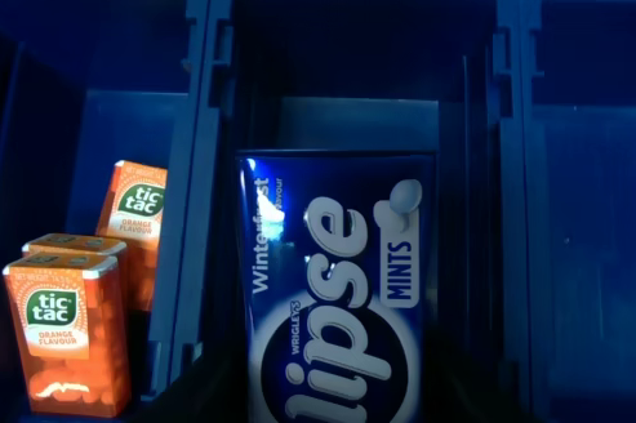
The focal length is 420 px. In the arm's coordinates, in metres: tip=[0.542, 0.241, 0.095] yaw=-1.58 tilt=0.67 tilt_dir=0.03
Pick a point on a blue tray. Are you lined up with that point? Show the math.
Blue tray: at (209, 152)
Where the gripper would land if lowered straight down: (347, 324)
Offset right in the image: about -0.042 m
Offset up in the image: about 0.046 m
Image right, in the arm's axes = (cos(yaw), sin(yaw)) = (cos(-1.58), sin(-1.58)) = (-0.009, -1.000)
Image up, in the arm's axes = (-sin(yaw), cos(yaw)) = (1.000, -0.009)
Move = offset right * image right + offset up * image up = -0.042 * (-0.009, -1.000) + 0.046 * (1.000, -0.009) = (0.046, 0.042) m
Goal = tip + move = (0.542, 0.241) + (0.046, 0.042) = (0.588, 0.283) m
Distance to move = sqrt(0.046^2 + 0.042^2) = 0.062 m
Lined up (within 0.02 m)? 0.062 >= 0.02, so no
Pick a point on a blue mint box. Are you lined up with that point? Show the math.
Blue mint box: at (337, 283)
Where the gripper would land if lowered straight down: (347, 324)
Offset right in the image: about 0.000 m
Offset up in the image: about 0.010 m
Image right, in the arm's axes = (cos(yaw), sin(yaw)) = (cos(-1.58), sin(-1.58)) = (-0.009, -1.000)
Image up, in the arm's axes = (-sin(yaw), cos(yaw)) = (1.000, -0.009)
Move = offset right * image right + offset up * image up = 0.000 * (-0.009, -1.000) + 0.010 * (1.000, -0.009) = (0.010, 0.000) m
Goal = tip + move = (0.542, 0.241) + (0.010, 0.000) = (0.552, 0.241) m
Distance to move = sqrt(0.010^2 + 0.000^2) = 0.010 m
Lined up (within 0.02 m)? 0.010 < 0.02, so yes
